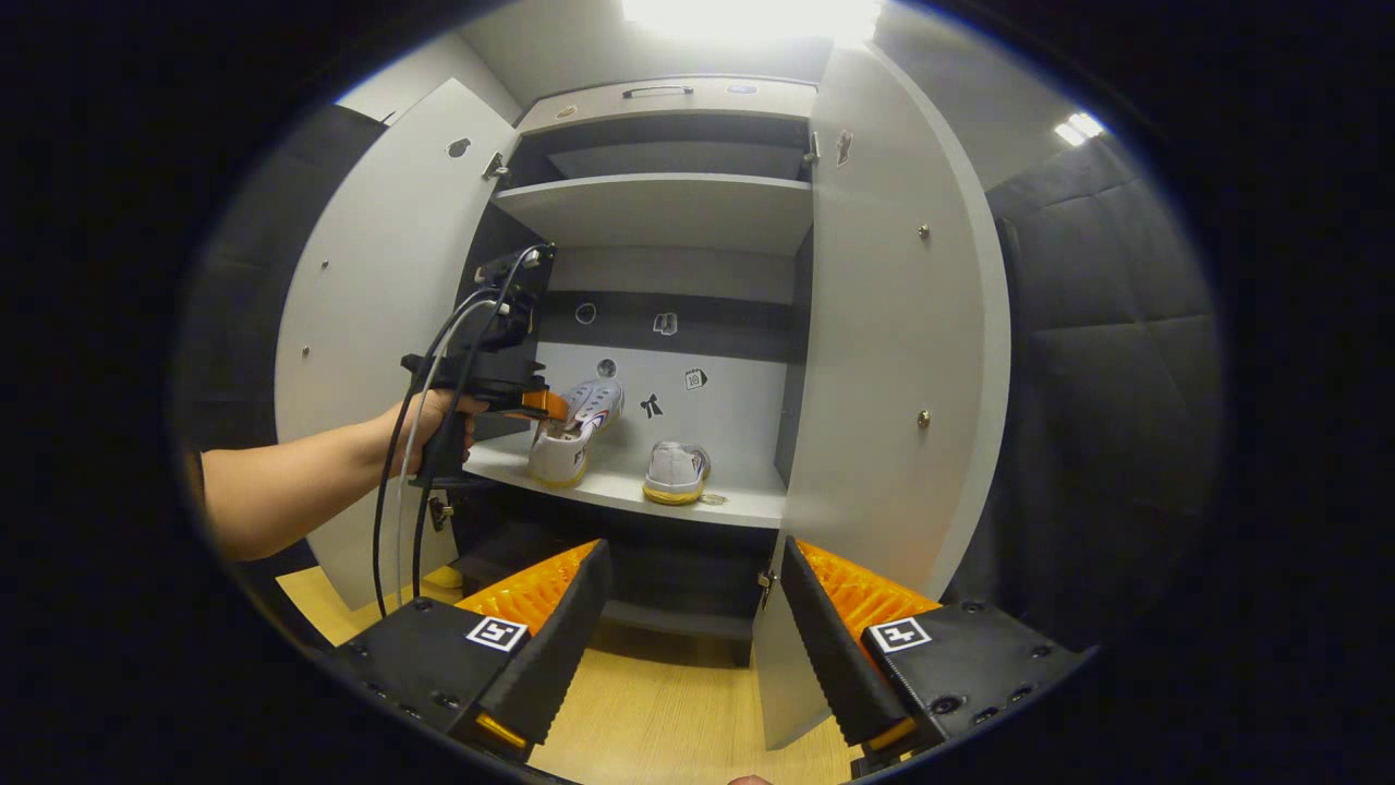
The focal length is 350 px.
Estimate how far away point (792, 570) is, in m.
0.124
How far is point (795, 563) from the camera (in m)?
0.122
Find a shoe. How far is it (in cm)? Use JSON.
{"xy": [680, 465], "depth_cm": 37.0}
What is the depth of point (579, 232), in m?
0.549
